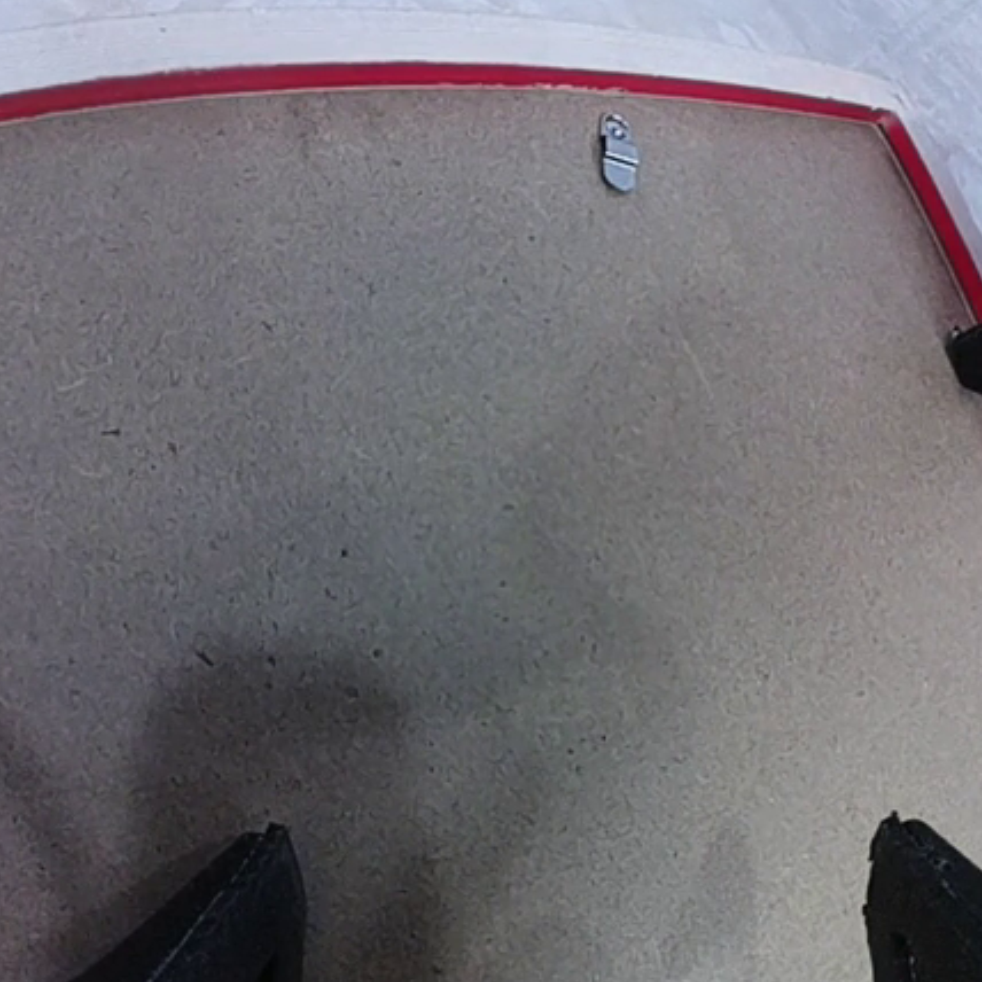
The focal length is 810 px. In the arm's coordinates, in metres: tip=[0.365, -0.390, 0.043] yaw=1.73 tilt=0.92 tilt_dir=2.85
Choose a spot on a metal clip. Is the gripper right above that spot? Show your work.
Metal clip: pixel (622, 154)
Spot straight below the gripper: (506, 858)
Offset right in the image ≈ 0.025 m
Offset up in the image ≈ 0.138 m
Image right, in the arm's axes = (cos(yaw), sin(yaw)) = (cos(1.73), sin(1.73)) = (-0.159, 0.987)
Image up, in the arm's axes = (-sin(yaw), cos(yaw)) = (-0.987, -0.159)
Move = offset right × image right + offset up × image up = 0.025 × (-0.159, 0.987) + 0.138 × (-0.987, -0.159) = (-0.140, 0.003) m
New position = tip + move = (0.365, -0.390) + (-0.140, 0.003) = (0.225, -0.387) m
Length of the move = √((-0.140)² + 0.003²) = 0.140 m
Lined up (within 0.02 m)? 0.140 ≥ 0.02, so no
